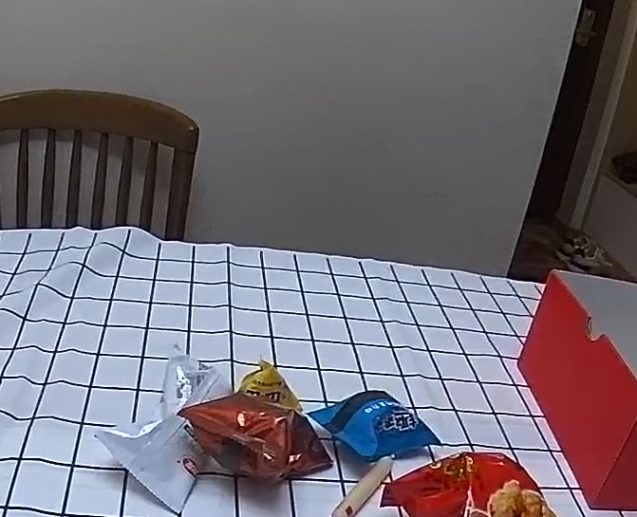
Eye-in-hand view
depth at the surface at (625, 193) ... 300 centimetres
3D distance between the surface at (195, 70) and the surface at (593, 250) ... 226 centimetres
nearer the camera, the surface at (231, 336) or the surface at (50, 386) ... The surface at (50, 386)
true distance the surface at (50, 386) to the surface at (611, 462) ... 43 centimetres
the surface at (611, 462) depth (from camera) ... 48 centimetres
the surface at (254, 50) vs the surface at (593, 250) nearer ... The surface at (254, 50)
straight-line distance the surface at (231, 336) to the surface at (254, 50) ... 85 centimetres
measured depth of the surface at (195, 70) ... 133 centimetres
